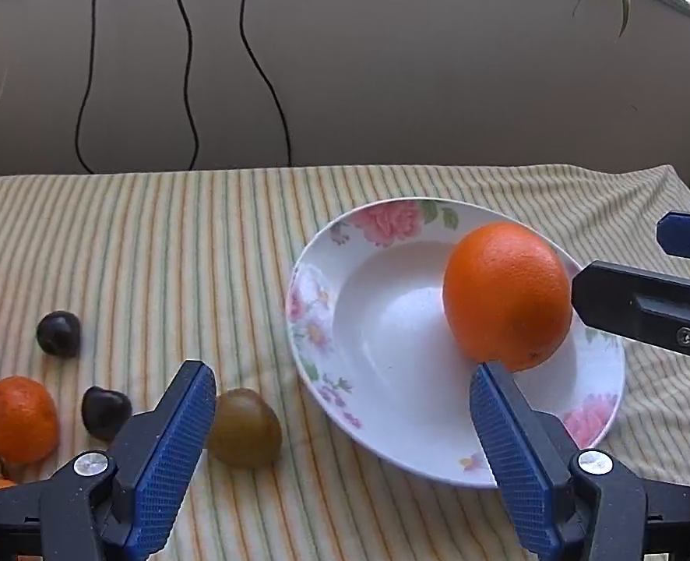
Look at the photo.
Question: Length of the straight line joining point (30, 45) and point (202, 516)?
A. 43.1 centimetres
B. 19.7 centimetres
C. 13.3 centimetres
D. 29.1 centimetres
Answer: A

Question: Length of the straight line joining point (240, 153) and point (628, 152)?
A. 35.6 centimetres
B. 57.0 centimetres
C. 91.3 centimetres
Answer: B

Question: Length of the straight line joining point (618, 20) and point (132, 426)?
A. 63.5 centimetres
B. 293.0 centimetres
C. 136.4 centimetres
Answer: A

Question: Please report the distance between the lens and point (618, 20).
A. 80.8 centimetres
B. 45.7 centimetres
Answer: B

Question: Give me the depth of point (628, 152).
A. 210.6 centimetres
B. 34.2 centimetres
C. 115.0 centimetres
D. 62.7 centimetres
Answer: D

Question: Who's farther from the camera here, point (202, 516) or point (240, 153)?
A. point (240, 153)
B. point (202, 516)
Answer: A

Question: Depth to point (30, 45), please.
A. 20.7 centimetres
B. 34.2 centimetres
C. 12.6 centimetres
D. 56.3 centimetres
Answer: B

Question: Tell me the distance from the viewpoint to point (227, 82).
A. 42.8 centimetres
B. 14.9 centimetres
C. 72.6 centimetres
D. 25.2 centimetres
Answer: A

